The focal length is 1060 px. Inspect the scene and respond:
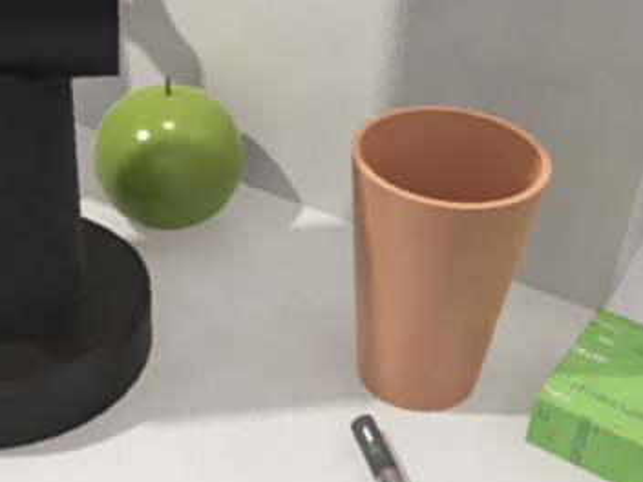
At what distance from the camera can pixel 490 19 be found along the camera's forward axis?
47.3cm

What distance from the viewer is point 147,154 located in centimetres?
50.6

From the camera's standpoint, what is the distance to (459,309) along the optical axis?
0.42 m

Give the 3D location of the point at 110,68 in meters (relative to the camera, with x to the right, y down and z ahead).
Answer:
(-0.073, -0.060, 0.365)

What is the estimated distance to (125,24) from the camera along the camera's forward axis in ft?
1.90

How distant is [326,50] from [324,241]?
9.9cm

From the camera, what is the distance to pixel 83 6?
336 millimetres

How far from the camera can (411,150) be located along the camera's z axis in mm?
449

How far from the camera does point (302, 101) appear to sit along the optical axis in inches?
21.48

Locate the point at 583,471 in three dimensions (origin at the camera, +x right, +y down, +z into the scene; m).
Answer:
(0.105, 0.093, 0.434)

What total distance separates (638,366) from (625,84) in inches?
4.69

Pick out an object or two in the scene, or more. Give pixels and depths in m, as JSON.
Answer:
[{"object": "battery", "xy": [382, 464], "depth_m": 0.416}, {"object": "cup", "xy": [437, 249], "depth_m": 0.395}]

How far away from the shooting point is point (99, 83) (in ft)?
2.00
